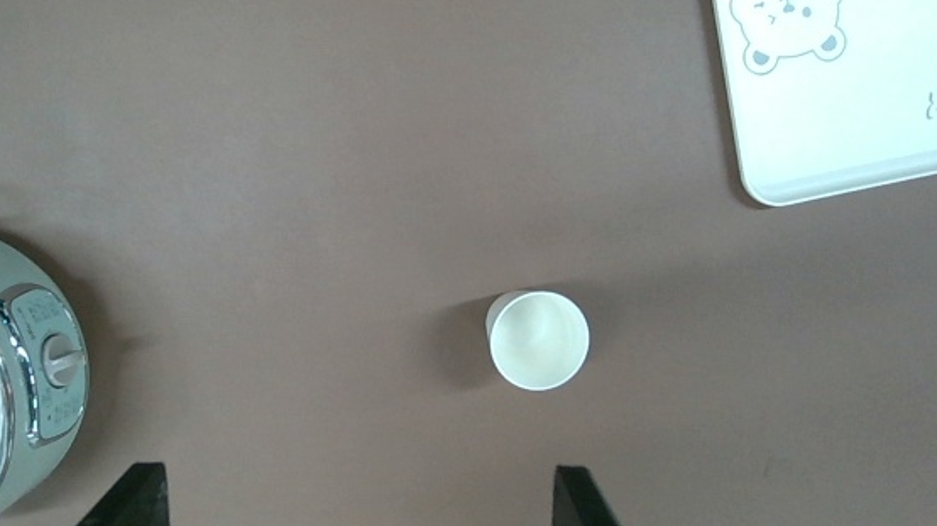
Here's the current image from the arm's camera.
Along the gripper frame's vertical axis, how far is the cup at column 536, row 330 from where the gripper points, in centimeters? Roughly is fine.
Down 3 cm
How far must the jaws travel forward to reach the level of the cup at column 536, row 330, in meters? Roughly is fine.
0.36 m
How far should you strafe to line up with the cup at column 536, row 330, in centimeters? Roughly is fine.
Right 12 cm
